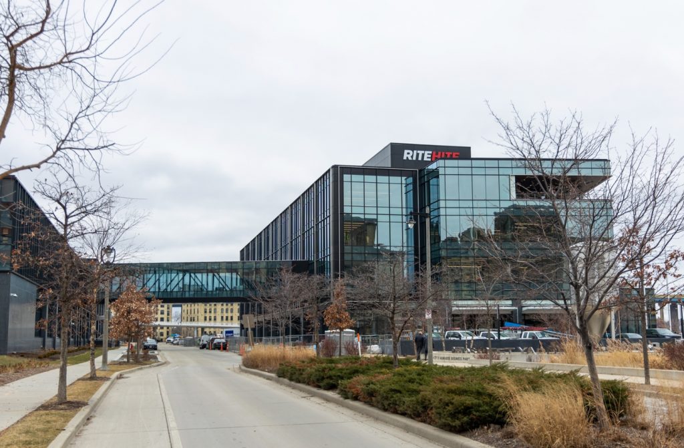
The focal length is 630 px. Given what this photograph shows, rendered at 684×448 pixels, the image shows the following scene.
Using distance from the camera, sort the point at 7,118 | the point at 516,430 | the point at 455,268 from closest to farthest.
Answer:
the point at 7,118 < the point at 516,430 < the point at 455,268

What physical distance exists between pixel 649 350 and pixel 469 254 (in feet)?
83.1

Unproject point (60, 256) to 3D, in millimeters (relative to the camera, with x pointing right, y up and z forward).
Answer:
(-7104, -809, 16016)

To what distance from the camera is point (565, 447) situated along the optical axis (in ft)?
25.5

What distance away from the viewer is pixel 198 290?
215 ft

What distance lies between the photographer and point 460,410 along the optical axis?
9.73 meters

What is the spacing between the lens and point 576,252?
10773mm

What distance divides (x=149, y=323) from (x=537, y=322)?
127ft

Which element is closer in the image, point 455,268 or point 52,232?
point 52,232

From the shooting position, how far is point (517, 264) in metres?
10.6

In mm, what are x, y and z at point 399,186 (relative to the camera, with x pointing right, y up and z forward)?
(5490, 3554, 60312)

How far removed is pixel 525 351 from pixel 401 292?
683 inches

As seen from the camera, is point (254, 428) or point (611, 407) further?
point (254, 428)

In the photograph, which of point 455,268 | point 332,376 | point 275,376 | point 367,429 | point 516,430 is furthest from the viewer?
point 455,268

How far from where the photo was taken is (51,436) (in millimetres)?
10070

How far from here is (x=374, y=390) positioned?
13117mm

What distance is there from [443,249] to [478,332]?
29.8 ft

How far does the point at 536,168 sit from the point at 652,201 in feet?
6.34

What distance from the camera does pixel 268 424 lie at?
1216 cm

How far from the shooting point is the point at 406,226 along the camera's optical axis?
5922 cm

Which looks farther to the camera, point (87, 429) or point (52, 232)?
point (52, 232)

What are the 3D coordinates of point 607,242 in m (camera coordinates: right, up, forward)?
(3.92, -0.27, 9.38)

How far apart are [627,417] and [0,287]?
41.0m
